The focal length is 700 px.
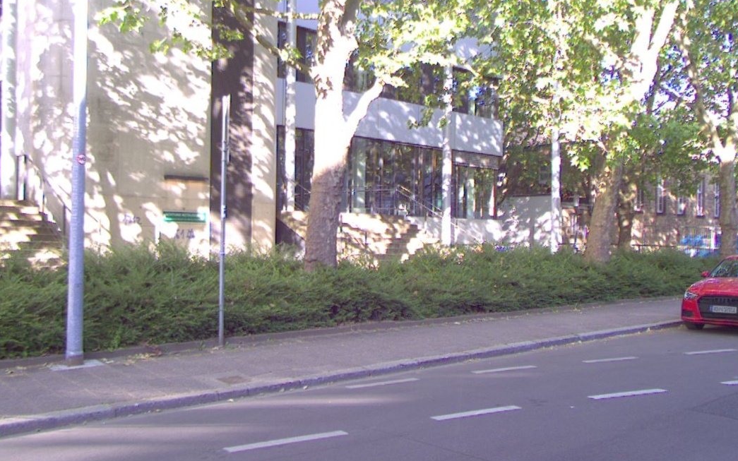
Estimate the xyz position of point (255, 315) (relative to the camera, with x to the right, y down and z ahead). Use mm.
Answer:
(-1600, 1139, 9733)

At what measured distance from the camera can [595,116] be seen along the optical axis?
1534 cm

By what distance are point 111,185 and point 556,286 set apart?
10475 millimetres

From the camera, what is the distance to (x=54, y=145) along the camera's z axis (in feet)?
52.5

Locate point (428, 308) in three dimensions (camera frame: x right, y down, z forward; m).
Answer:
(1.03, 1.33, 12.52)

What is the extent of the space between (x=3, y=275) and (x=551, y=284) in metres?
10.9

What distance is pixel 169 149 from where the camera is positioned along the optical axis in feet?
57.3

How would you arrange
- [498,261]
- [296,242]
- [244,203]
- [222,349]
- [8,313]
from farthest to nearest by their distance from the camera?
[244,203]
[498,261]
[296,242]
[222,349]
[8,313]

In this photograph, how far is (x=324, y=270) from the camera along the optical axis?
1121cm

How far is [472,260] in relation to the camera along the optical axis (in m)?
15.4

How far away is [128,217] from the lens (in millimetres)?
16730

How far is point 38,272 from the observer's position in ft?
29.3

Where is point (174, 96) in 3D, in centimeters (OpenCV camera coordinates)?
(-498, -330, 1760)

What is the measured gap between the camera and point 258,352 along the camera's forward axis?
8.76m

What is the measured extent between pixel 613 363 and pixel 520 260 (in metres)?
6.59

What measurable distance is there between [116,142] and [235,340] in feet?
29.4

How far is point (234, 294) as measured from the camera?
9.86 meters

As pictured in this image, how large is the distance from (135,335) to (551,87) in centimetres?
1199

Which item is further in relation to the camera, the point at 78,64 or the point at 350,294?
the point at 350,294

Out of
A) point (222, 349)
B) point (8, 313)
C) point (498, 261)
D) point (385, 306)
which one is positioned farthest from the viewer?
point (498, 261)

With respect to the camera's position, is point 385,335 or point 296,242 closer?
point 385,335

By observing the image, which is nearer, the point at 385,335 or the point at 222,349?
the point at 222,349

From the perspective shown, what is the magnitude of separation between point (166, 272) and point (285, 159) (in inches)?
459
